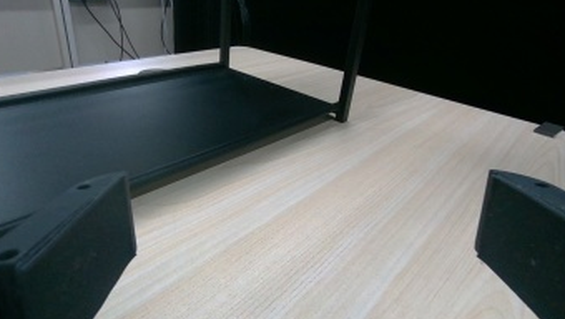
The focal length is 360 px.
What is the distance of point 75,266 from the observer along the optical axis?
0.228 ft

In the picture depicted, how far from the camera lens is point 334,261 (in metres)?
0.205

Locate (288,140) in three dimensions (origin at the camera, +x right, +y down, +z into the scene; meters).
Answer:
(0.005, -0.018, 0.343)

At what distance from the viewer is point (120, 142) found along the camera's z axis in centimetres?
29.6

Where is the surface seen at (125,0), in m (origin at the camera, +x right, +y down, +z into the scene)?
(-0.690, -0.697, 1.558)

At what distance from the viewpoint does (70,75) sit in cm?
45.7

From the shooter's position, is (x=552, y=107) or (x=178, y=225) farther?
(x=552, y=107)

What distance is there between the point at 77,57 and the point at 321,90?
4.542ft

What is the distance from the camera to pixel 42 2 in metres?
1.309

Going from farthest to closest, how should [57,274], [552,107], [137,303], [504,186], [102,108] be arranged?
[552,107] → [102,108] → [137,303] → [504,186] → [57,274]

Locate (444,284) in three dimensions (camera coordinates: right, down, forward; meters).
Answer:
(0.088, 0.068, 0.197)

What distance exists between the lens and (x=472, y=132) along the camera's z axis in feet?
1.342

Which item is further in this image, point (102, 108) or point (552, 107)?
point (552, 107)

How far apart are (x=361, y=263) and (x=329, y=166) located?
0.115 metres

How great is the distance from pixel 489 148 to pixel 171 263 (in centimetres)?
33.1

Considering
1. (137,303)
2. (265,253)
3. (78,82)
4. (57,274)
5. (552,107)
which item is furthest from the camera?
(552,107)

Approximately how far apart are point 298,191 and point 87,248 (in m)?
0.205

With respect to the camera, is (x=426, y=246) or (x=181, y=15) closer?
(x=426, y=246)

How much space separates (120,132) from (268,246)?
0.181m

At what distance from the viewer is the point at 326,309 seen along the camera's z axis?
177mm

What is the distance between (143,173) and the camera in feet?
0.789

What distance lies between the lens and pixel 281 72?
0.561 metres
